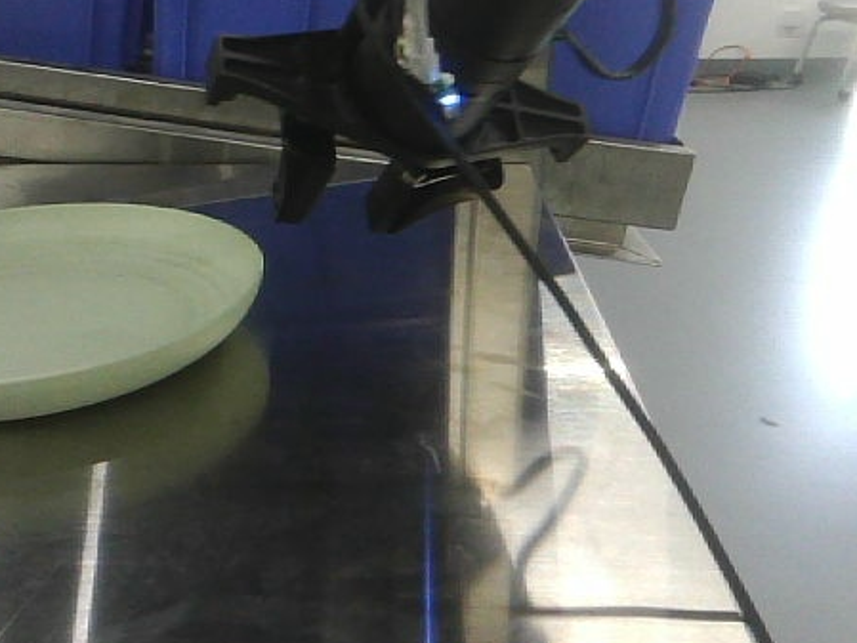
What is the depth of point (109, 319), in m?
0.452
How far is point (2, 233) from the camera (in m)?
0.533
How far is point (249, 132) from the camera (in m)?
0.787
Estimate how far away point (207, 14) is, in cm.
78.6
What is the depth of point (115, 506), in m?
0.372
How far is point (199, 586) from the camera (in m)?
0.286
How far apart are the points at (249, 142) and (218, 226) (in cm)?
29.0
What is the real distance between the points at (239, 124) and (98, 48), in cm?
18.7
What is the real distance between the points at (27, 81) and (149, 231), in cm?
32.8
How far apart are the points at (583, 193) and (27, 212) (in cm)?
46.0
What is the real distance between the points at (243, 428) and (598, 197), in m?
0.477
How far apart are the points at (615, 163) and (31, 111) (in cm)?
48.7
